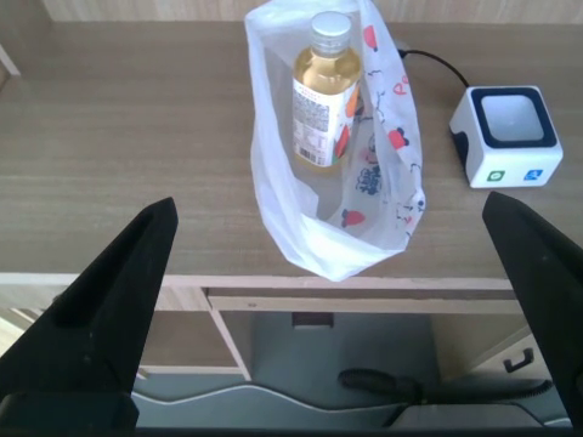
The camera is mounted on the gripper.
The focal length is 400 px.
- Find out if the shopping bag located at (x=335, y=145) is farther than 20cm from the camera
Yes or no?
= Yes
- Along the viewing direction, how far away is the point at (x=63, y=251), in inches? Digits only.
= 17.2
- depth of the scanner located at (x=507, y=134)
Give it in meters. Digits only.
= 0.460
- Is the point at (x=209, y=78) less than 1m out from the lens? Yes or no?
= Yes
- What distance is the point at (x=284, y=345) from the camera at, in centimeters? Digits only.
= 109.4
